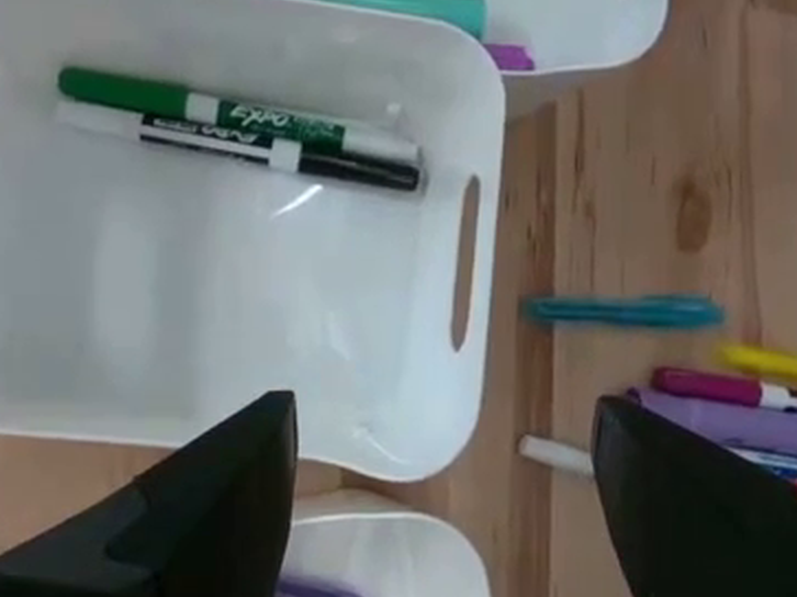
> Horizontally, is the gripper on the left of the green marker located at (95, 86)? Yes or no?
no
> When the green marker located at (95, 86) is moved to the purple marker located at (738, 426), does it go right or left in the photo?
right
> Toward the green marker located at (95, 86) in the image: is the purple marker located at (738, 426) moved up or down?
up
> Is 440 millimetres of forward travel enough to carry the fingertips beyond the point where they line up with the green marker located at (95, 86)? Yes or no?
yes
